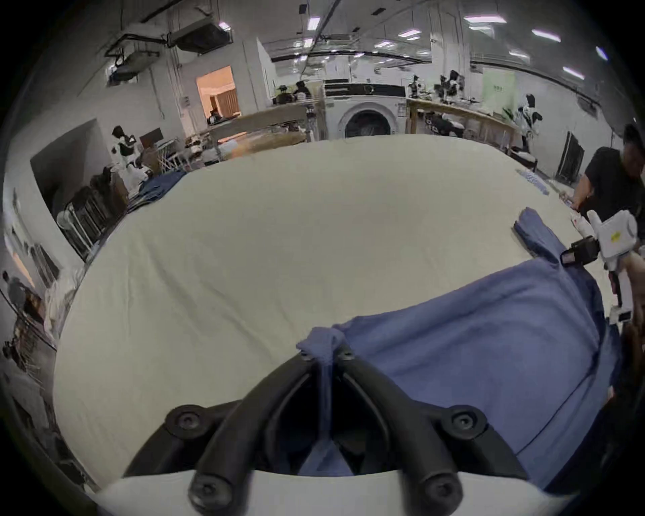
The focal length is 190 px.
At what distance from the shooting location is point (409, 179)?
0.395m

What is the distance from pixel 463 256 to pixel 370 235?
0.476ft

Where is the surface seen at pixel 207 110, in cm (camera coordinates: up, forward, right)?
(437.5, 384.5, -341.0)

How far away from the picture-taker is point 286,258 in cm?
25.8

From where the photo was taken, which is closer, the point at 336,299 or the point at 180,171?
the point at 336,299

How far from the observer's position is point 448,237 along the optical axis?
25.6cm

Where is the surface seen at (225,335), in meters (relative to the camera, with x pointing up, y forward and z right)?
(-0.086, 0.186, -0.110)

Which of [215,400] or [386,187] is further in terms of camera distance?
[386,187]

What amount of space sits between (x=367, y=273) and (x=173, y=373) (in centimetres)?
26.8

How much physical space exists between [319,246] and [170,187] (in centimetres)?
73.6

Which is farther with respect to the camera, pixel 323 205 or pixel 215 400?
pixel 323 205

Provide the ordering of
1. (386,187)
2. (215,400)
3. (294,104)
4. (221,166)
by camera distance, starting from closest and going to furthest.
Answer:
(215,400) < (386,187) < (221,166) < (294,104)

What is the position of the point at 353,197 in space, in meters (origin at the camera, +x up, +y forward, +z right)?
(0.116, 0.350, 0.058)

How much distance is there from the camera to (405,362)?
156mm

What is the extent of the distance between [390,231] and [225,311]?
25.4cm

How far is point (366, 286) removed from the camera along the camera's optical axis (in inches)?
8.51

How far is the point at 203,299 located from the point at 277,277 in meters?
0.109

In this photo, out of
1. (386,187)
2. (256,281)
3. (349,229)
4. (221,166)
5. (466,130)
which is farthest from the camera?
(466,130)

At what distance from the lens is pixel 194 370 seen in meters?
0.157

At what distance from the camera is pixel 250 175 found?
509 millimetres

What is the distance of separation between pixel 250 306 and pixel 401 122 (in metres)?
1.502

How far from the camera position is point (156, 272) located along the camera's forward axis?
0.266 m

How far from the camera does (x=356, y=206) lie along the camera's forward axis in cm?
32.8
